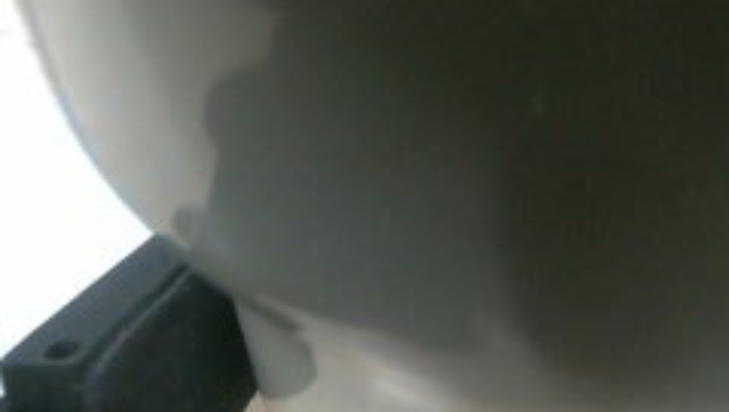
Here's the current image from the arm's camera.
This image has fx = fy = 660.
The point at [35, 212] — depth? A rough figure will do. roughly 25 cm
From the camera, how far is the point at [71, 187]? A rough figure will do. roughly 26 cm
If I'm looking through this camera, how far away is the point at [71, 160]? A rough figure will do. roughly 27 cm
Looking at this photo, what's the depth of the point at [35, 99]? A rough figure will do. roughly 30 cm
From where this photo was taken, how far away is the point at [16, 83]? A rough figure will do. roughly 31 cm
